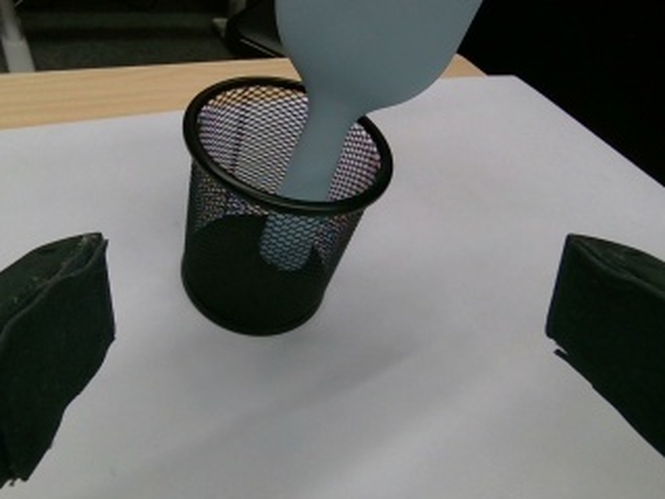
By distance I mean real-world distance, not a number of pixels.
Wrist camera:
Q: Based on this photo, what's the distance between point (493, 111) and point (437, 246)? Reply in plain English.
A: The distance from point (493, 111) to point (437, 246) is 23.9 cm.
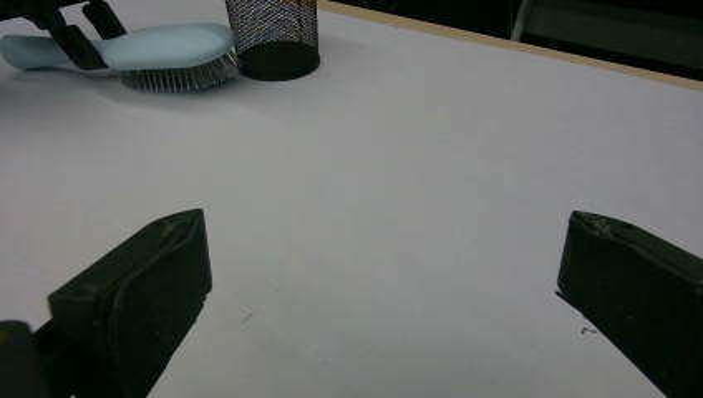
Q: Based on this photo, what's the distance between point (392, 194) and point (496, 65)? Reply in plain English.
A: The distance from point (392, 194) to point (496, 65) is 22.3 cm.
